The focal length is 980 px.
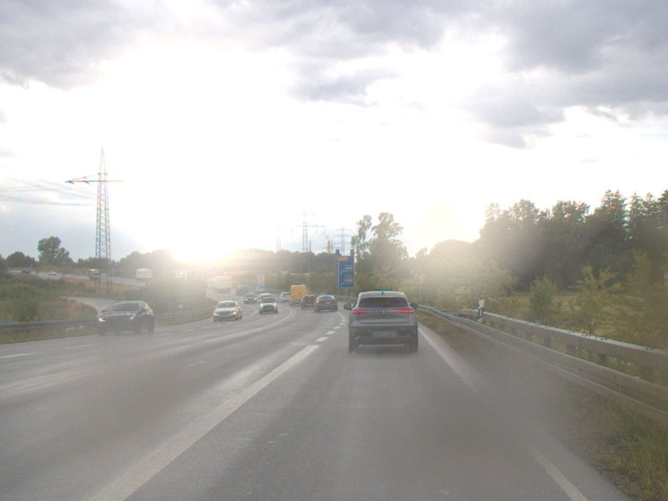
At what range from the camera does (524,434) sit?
10.2 m

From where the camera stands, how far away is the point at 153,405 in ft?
43.7

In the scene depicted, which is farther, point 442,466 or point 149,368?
point 149,368

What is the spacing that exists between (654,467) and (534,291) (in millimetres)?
55086

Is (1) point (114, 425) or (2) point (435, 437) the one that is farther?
(1) point (114, 425)

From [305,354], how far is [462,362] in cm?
527

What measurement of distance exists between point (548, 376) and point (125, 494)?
7510 millimetres

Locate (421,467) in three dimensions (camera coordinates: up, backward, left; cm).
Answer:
(-176, -833, -75)

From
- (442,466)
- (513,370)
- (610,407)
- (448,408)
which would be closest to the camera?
(442,466)

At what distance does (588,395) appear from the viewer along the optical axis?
12.7 m

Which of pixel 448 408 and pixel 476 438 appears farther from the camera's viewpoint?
pixel 448 408

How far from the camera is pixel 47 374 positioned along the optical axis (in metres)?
18.8

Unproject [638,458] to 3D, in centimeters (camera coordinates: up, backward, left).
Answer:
(-180, -872, -275)

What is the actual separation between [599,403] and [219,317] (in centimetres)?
6486

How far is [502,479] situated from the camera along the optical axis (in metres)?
7.82

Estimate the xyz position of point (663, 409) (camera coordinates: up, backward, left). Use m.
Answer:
(-1.29, -8.19, -2.80)

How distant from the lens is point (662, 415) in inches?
318

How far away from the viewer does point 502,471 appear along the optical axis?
326 inches

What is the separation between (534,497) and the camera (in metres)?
7.12

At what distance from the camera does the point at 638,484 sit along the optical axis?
7.76 meters

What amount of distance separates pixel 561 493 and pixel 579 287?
1814 inches

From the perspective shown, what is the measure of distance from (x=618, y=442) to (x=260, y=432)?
3806 millimetres

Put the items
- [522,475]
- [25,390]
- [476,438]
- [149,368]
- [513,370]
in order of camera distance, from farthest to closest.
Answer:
1. [149,368]
2. [513,370]
3. [25,390]
4. [476,438]
5. [522,475]
